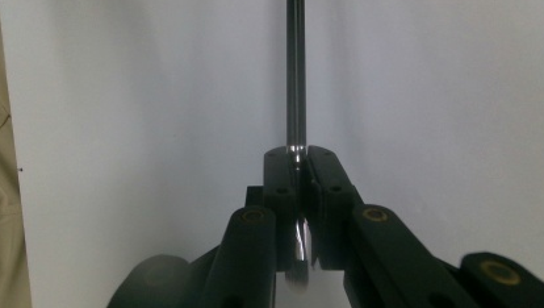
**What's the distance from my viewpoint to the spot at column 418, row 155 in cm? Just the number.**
13.8

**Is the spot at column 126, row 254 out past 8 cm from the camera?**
yes

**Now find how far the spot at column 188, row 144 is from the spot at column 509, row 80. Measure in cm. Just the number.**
16.3

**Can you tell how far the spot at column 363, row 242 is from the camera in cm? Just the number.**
6.1

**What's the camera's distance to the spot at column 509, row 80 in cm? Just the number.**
13.8

